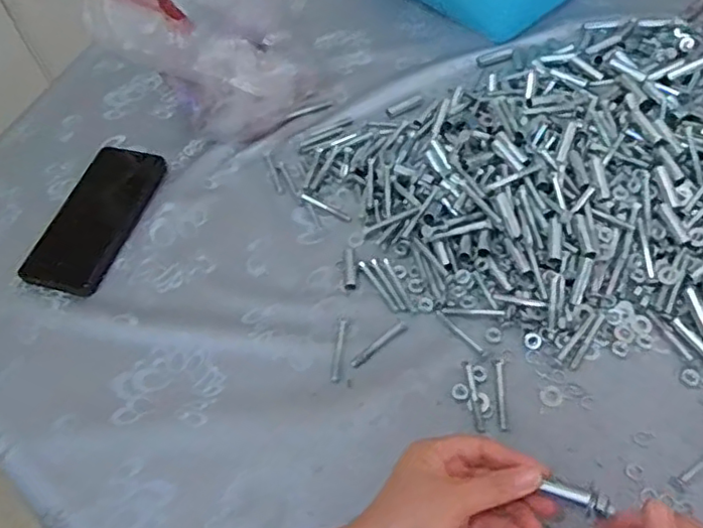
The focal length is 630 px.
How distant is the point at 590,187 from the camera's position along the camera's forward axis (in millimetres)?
536

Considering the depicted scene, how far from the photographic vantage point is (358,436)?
47.5 cm

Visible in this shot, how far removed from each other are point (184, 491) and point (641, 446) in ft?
1.089

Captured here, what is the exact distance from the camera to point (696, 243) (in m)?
0.521

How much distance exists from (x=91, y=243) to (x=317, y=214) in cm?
21.3

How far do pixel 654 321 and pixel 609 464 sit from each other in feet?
0.405

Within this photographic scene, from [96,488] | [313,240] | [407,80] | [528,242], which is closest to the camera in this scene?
[96,488]

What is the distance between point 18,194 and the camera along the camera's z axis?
24.82 inches

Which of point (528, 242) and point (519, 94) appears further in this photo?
point (519, 94)

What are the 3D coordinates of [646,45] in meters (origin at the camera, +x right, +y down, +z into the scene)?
(0.315, -0.233, 0.678)

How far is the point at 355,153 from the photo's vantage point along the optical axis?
2.047 ft

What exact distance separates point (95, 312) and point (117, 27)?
0.239m

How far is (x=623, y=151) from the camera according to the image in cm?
55.4

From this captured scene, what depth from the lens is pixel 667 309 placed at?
507 millimetres

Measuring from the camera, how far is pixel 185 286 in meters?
0.564

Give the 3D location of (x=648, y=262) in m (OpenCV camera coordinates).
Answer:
(0.245, -0.001, 0.523)

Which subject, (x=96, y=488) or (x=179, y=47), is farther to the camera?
(x=179, y=47)

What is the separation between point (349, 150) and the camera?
63.0cm

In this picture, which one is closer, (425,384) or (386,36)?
(425,384)

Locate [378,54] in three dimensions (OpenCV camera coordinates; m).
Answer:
(0.031, -0.242, 0.735)

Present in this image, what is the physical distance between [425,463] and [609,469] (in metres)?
0.147

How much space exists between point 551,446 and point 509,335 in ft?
0.303

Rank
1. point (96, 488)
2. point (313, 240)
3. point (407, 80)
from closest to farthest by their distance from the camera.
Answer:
point (96, 488) → point (313, 240) → point (407, 80)
